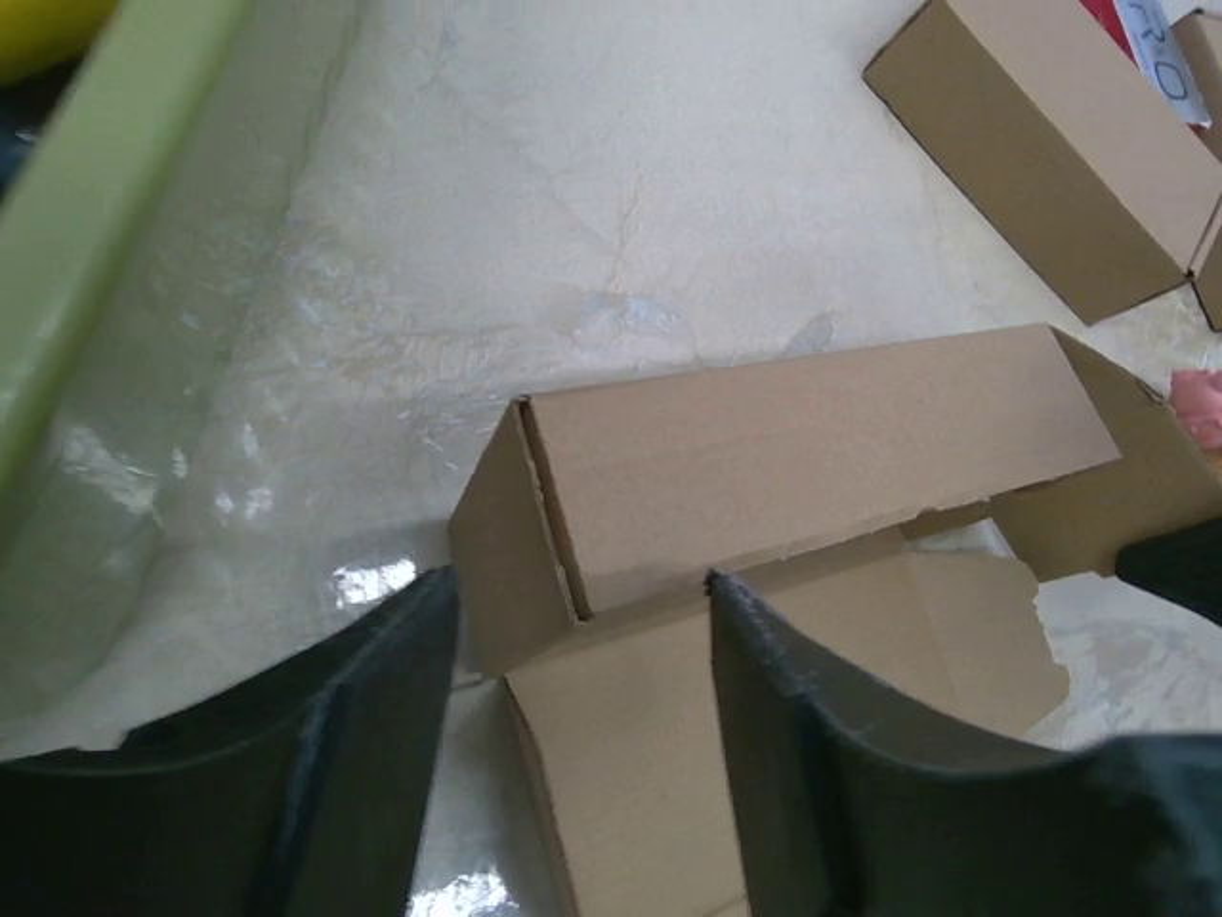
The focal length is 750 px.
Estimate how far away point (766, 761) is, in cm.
9.3
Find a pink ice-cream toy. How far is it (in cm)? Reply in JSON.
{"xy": [1194, 386], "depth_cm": 36.9}
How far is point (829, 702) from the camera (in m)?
0.083
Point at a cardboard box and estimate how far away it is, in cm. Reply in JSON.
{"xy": [1020, 96], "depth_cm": 33.6}
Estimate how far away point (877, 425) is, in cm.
19.1
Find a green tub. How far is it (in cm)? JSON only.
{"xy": [142, 218], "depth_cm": 6.5}
